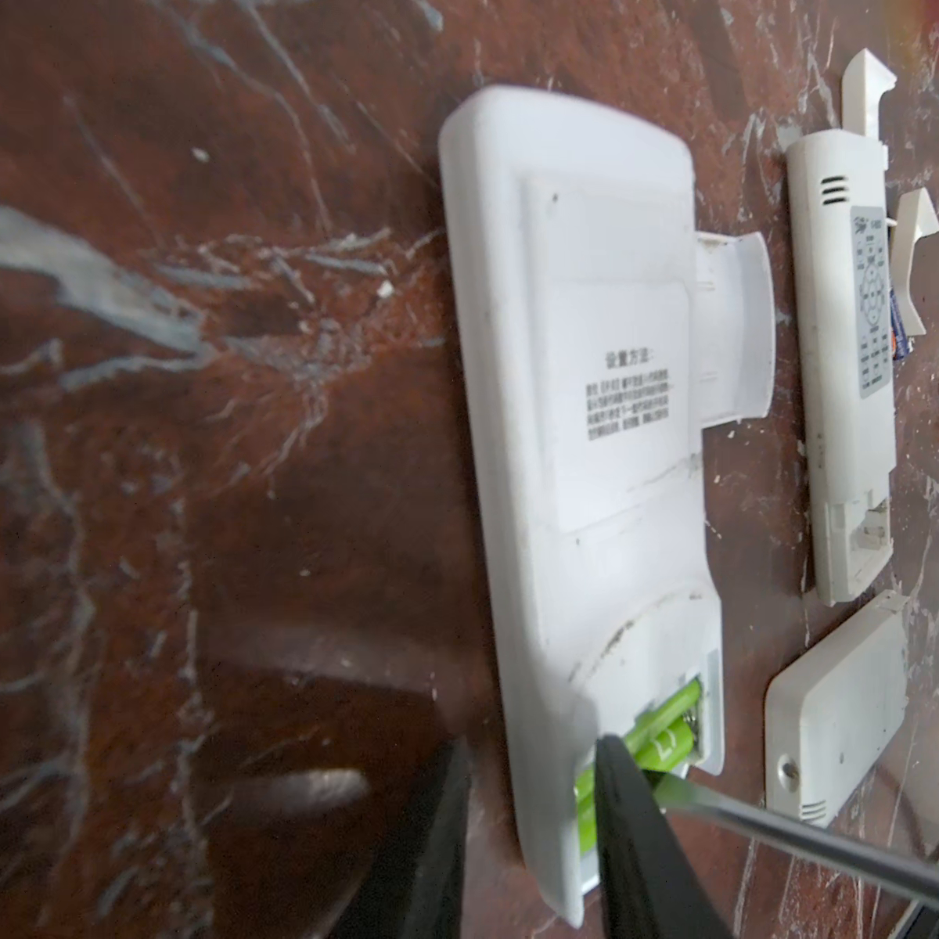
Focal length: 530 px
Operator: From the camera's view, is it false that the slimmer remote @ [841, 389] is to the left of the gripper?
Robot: yes
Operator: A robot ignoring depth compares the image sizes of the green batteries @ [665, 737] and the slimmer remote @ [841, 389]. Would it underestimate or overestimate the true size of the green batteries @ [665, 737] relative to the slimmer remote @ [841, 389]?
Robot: overestimate
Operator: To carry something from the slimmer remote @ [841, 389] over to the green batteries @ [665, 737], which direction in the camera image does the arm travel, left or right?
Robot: left
